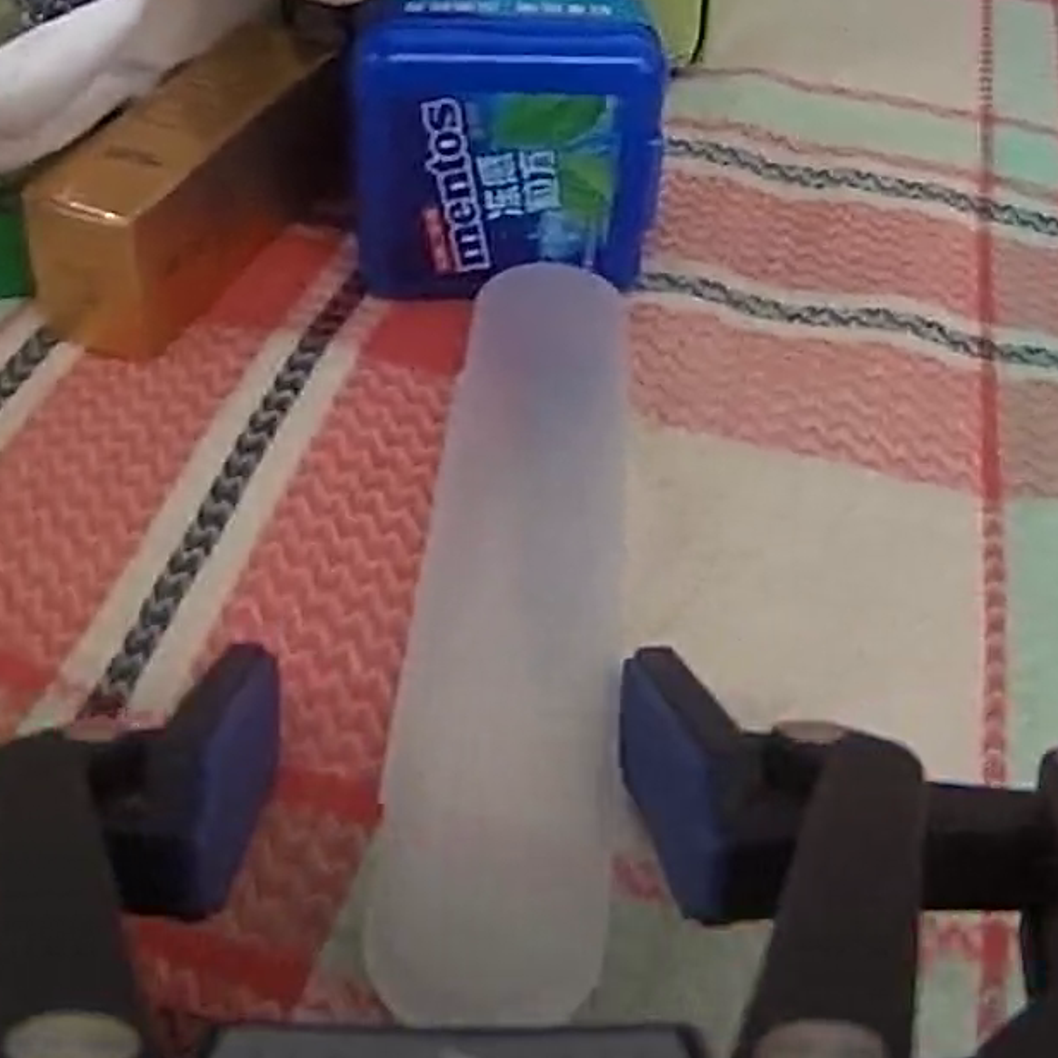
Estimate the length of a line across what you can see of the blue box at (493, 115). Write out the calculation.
Real size ≈ 5.3 cm
Endpoints: (355, 119), (662, 111)
Size in the image = sqrt((662 - 355)^2 + (119 - 111)^2) = 307 px
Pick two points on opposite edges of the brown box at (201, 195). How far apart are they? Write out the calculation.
Real size ≈ 3.8 cm
Endpoints: (123, 111), (255, 254)
Size in the image = sqrt((255 - 123)^2 + (254 - 111)^2) = 195 px
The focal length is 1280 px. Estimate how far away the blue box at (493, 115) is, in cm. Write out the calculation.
Depth = focal length * real size / size in the image = 1280 * 5.3 / 307 = 22.1 cm
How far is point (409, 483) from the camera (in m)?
0.203
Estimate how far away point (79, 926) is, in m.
0.068
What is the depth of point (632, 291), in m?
0.244
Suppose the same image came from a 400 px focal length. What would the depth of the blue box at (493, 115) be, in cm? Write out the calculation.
Depth = focal length * real size / size in the image = 400 * 5.3 / 307 = 6.9 cm
